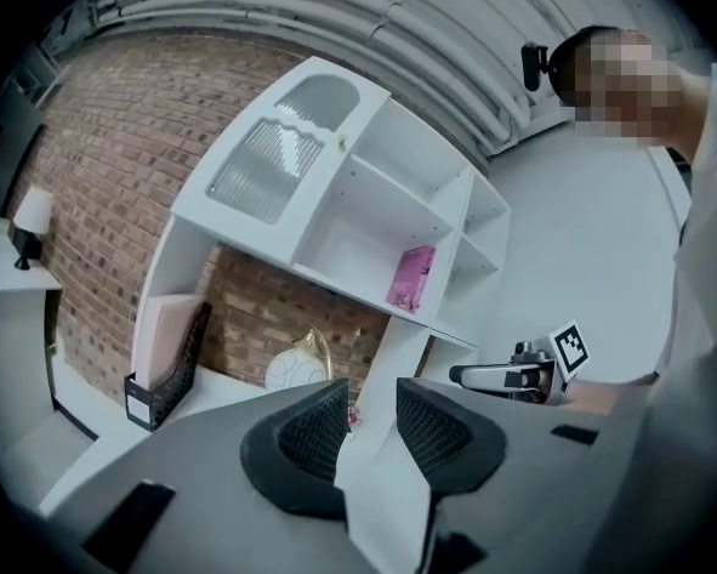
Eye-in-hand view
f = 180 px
[request] Taking depth into account, what's the distance between point (x=312, y=155) and the lamp at (x=300, y=361)?
(1) 297 millimeters (2) 191 millimeters (3) 463 millimeters (4) 123 millimeters
[reply] 3
[request] is the lamp at (x=300, y=361) behind point (x=278, y=268) depth-wise
(1) Yes (2) No
[reply] 2
[request] Need to know the nearer one: point (x=312, y=155) or point (x=249, y=259).
(1) point (x=249, y=259) (2) point (x=312, y=155)
[reply] 2
[request] what depth is point (x=214, y=185) at
(1) 1412 millimeters (2) 316 millimeters (3) 2985 millimeters (4) 667 millimeters
[reply] 2
